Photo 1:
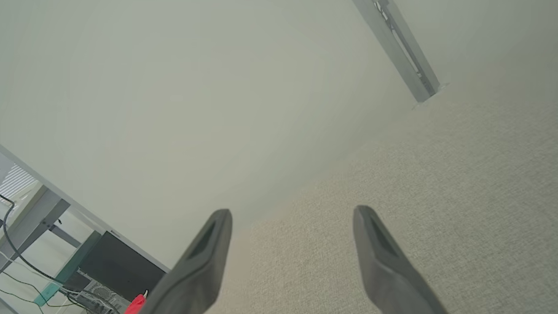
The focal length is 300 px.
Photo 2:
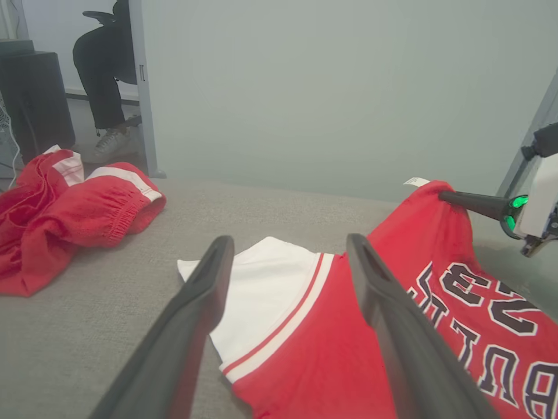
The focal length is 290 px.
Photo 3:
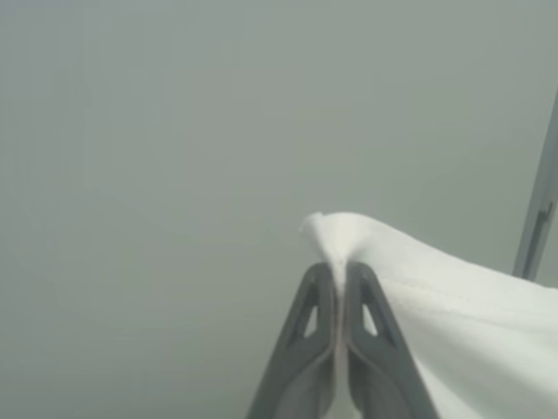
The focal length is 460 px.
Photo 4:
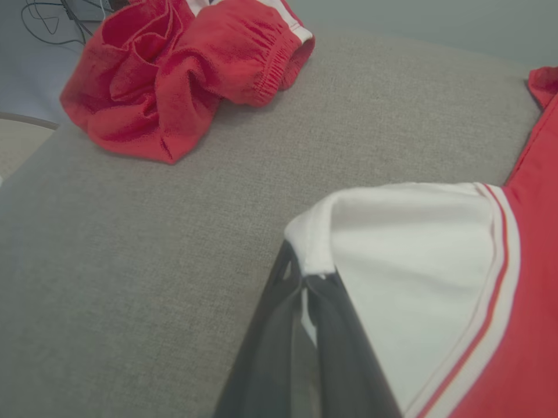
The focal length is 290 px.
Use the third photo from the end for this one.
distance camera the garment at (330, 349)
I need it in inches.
8.3

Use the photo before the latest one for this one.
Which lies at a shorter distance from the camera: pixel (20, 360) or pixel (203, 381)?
pixel (20, 360)

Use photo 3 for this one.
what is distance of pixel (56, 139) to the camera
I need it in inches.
11.5

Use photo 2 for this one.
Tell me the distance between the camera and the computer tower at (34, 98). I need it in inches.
49.7

